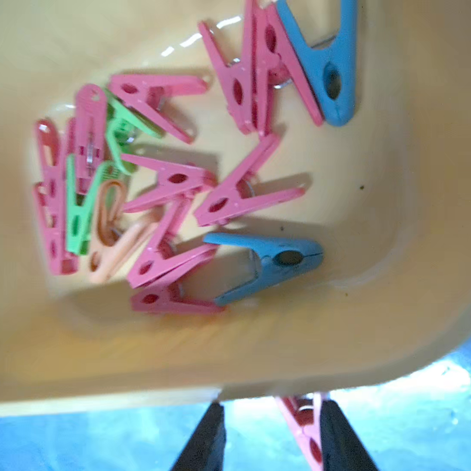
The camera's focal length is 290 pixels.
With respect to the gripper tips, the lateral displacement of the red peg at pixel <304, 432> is 0.8 inches to the right.
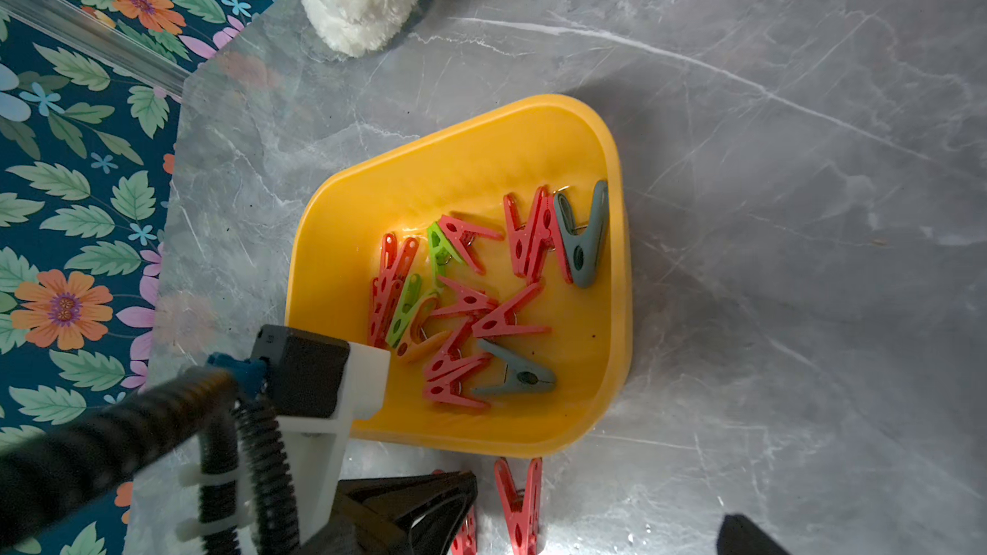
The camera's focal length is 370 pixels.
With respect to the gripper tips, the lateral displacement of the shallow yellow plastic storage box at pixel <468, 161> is 1.4 inches to the left.
